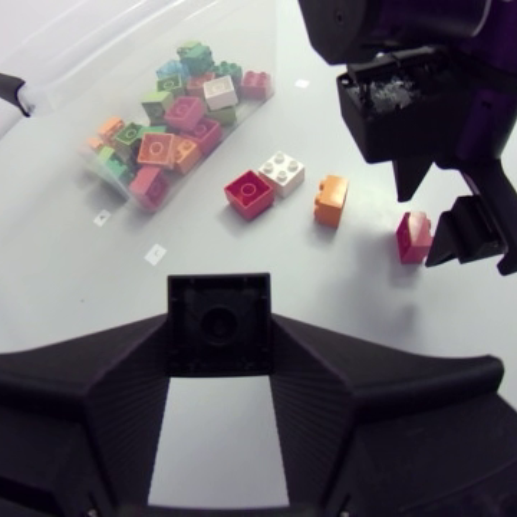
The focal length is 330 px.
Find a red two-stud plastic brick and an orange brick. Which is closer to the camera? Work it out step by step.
Red two-stud plastic brick: pixel (250, 193), depth ≈ 29.0 cm
Orange brick: pixel (333, 185), depth ≈ 25.5 cm
Comparison: 25.5 < 29.0
Closer: orange brick
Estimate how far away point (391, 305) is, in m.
0.23
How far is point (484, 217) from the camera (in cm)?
12.4
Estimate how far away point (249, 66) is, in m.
0.30
